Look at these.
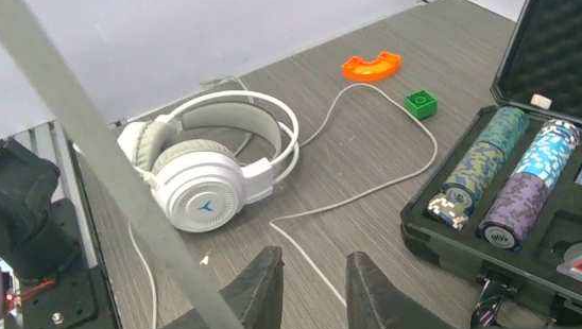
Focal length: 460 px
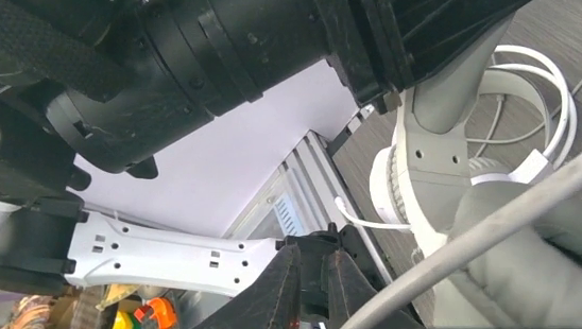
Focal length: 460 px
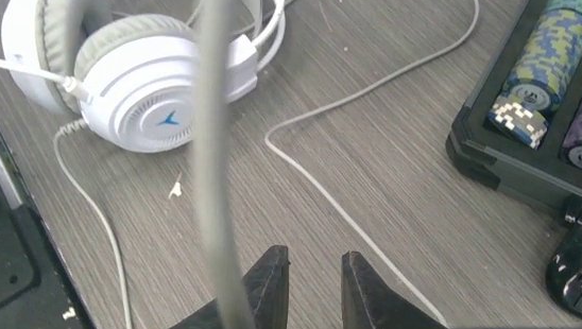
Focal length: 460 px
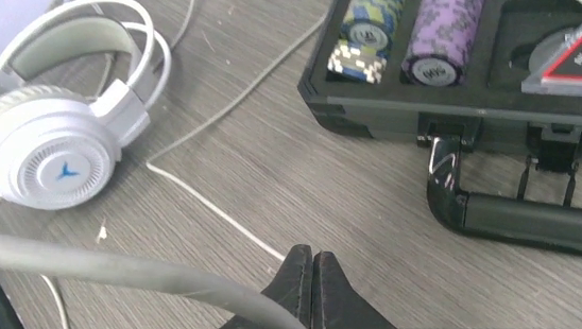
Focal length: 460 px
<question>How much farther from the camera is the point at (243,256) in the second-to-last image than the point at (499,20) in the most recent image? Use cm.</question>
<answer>5.3 cm.</answer>
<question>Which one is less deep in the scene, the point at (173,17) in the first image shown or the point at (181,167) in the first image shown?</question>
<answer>The point at (181,167) in the first image shown.</answer>
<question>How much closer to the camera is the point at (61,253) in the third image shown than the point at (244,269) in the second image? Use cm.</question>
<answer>9.0 cm.</answer>
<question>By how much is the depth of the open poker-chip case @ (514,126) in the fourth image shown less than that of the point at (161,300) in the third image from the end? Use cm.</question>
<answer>61.5 cm.</answer>
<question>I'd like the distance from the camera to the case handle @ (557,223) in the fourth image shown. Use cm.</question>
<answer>23.9 cm.</answer>
